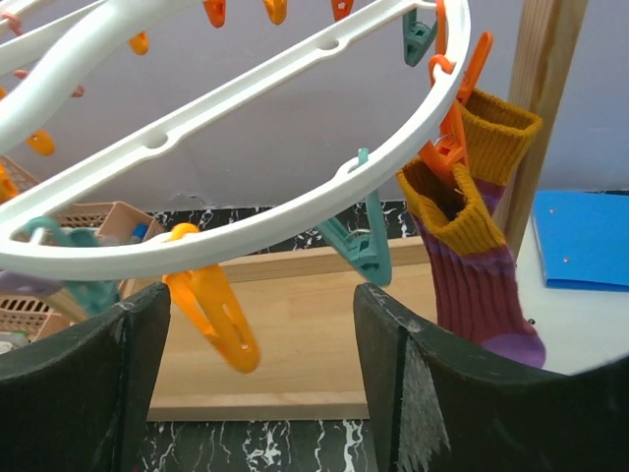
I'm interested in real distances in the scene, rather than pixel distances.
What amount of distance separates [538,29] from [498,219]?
17.6 centimetres

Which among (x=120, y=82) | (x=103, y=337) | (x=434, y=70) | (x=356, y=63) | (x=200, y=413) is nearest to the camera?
(x=103, y=337)

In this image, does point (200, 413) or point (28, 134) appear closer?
point (28, 134)

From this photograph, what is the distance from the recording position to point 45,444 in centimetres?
6.6

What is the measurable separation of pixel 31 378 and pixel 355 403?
472mm

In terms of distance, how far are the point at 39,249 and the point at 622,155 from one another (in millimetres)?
723

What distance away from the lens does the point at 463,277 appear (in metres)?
0.26

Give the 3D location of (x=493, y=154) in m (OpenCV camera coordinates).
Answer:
(0.101, -0.046, 0.250)

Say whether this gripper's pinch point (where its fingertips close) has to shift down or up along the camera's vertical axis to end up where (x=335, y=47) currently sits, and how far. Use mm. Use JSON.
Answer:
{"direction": "up", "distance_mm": 119}

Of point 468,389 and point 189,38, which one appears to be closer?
point 468,389

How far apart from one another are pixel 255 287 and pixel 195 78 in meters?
0.34

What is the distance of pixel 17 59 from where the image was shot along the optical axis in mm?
261

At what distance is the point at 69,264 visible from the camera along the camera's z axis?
0.15 metres

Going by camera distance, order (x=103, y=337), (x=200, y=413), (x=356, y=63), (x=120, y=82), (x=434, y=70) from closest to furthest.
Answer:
(x=103, y=337) < (x=434, y=70) < (x=200, y=413) < (x=356, y=63) < (x=120, y=82)

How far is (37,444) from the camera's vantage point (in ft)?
0.21

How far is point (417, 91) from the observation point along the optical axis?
23.76 inches

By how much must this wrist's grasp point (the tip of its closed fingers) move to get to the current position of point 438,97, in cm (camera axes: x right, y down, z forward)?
(7.2, -7.8, 3.7)

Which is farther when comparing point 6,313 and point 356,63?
point 6,313

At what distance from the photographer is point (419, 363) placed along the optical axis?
8.3 cm

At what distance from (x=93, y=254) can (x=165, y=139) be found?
0.221ft

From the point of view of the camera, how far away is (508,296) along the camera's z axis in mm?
252

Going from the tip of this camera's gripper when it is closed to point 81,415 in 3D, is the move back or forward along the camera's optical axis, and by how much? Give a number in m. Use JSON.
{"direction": "back", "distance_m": 0.070}

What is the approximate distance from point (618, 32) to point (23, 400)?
2.131 ft

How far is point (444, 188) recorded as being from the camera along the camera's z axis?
9.53 inches

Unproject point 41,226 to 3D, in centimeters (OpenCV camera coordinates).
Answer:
(-11.5, -0.4, 17.0)

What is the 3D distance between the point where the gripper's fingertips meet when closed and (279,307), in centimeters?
51.3

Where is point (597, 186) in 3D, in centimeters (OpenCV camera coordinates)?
(42.3, -7.4, 66.9)
